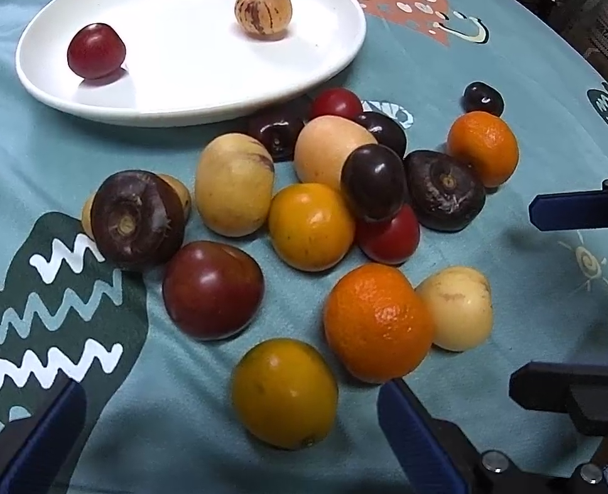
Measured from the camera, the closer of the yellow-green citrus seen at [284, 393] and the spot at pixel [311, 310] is the yellow-green citrus seen at [284, 393].
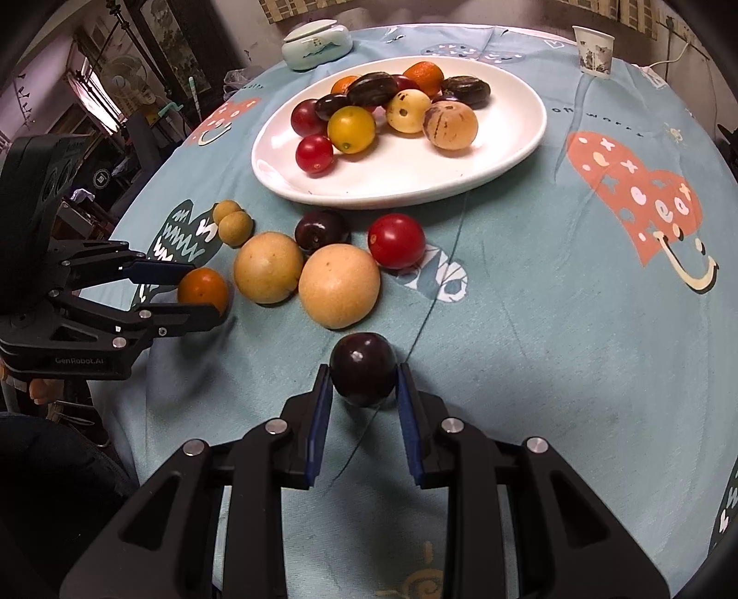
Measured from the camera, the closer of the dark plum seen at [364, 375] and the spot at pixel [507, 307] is the dark plum seen at [364, 375].
